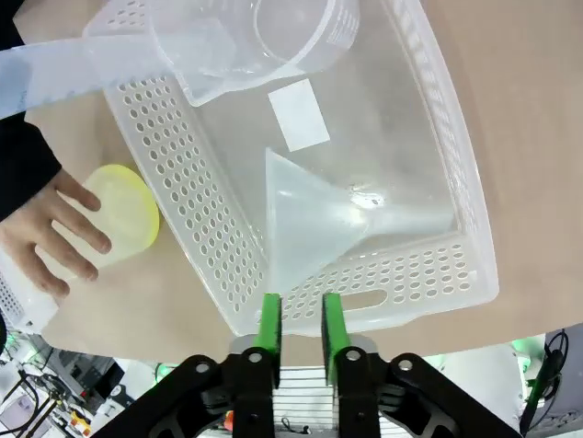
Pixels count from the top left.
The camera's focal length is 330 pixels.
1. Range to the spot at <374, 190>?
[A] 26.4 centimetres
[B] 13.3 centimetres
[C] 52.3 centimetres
A
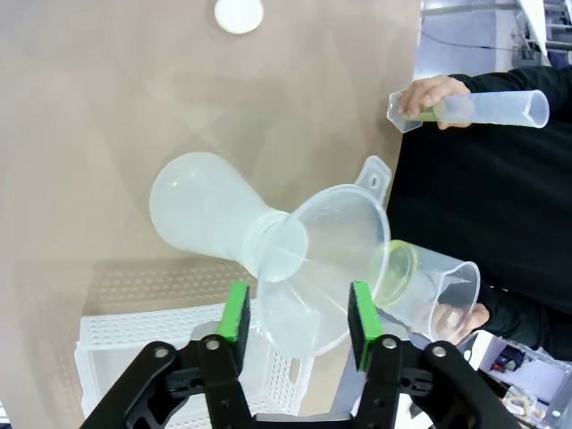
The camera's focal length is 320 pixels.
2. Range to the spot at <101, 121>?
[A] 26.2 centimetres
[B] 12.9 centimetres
A
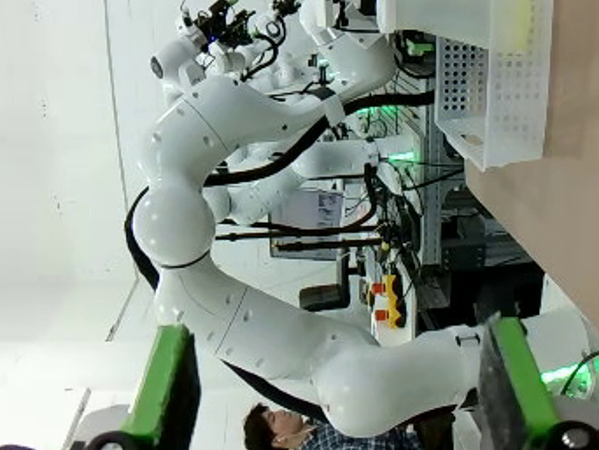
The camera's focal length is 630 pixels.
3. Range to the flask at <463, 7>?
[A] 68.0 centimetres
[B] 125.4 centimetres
A
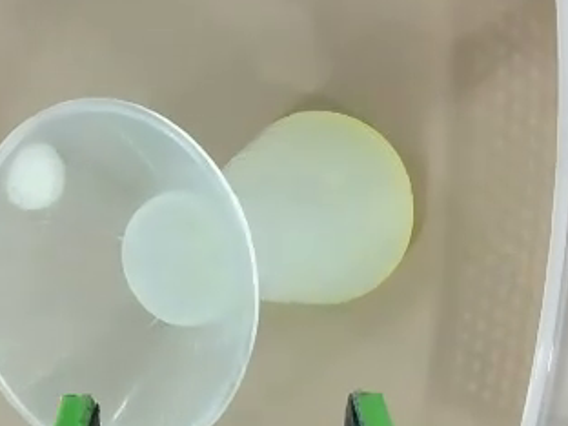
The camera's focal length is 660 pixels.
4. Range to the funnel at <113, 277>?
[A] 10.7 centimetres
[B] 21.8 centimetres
B
